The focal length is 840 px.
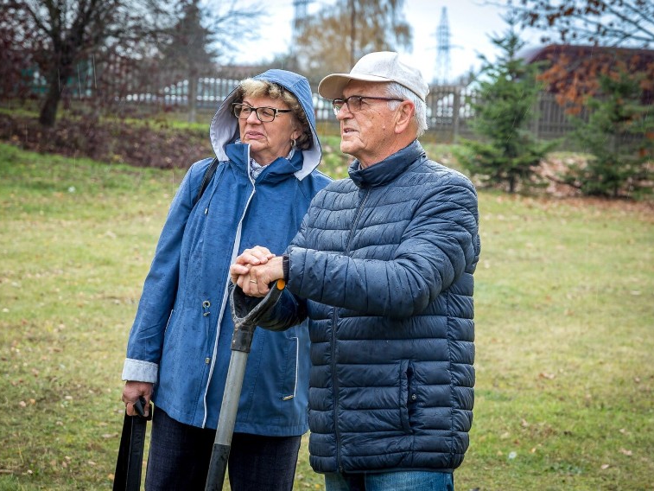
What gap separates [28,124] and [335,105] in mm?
17512

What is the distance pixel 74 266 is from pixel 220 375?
25.6 ft

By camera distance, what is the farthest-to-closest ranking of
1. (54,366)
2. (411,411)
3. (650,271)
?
1. (650,271)
2. (54,366)
3. (411,411)

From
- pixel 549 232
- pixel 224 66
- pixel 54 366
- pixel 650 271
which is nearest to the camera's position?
pixel 54 366

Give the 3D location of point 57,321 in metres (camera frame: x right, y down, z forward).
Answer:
(-2.63, 0.74, 8.15)

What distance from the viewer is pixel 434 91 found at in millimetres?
24275

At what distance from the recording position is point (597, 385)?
23.6 feet

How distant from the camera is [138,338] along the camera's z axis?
10.8 ft

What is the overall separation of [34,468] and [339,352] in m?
3.06

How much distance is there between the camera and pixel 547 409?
6.57 meters

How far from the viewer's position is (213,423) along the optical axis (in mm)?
3153

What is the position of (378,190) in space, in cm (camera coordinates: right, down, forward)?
(17, -18, 276)

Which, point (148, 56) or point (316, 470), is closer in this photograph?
point (316, 470)

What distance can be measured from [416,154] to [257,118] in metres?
0.89

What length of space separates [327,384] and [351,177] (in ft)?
2.29

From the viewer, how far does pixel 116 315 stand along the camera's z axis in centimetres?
854

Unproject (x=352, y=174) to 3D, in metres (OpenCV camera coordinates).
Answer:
(0.08, -0.24, 2.78)

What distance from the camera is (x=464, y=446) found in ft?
8.47

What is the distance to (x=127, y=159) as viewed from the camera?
18653 mm

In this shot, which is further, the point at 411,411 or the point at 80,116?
the point at 80,116

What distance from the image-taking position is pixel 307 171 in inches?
136

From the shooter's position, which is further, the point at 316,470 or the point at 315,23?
the point at 315,23

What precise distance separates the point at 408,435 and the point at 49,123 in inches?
716
